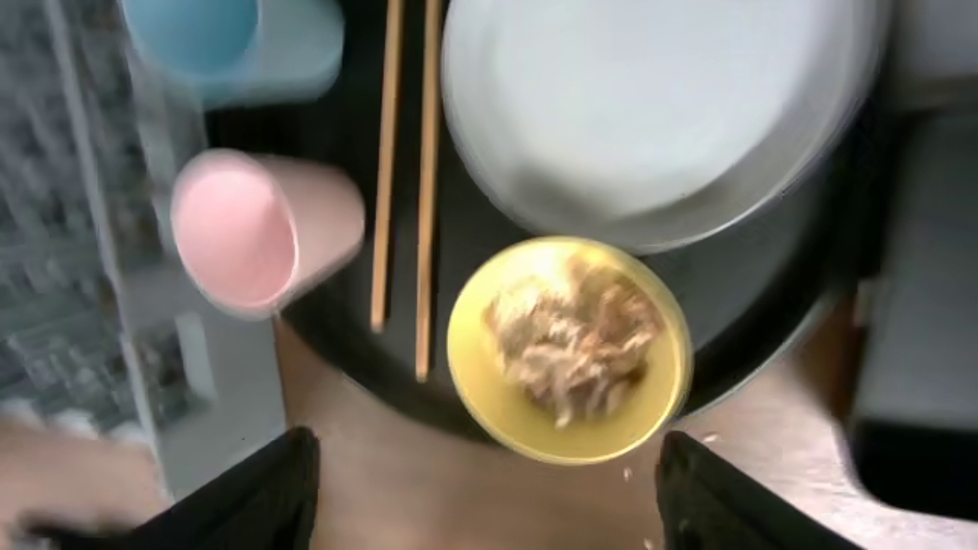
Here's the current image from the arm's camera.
the yellow bowl grip opening:
11.3 cm
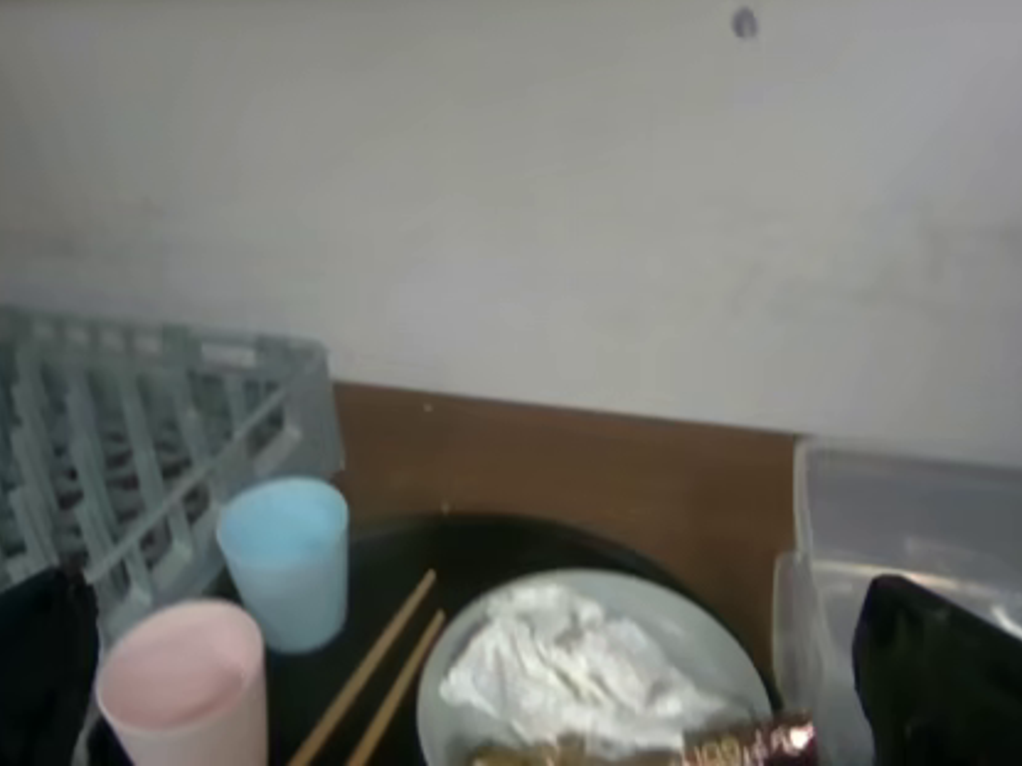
the light blue cup at (x=284, y=520) grip opening:
6.6 cm
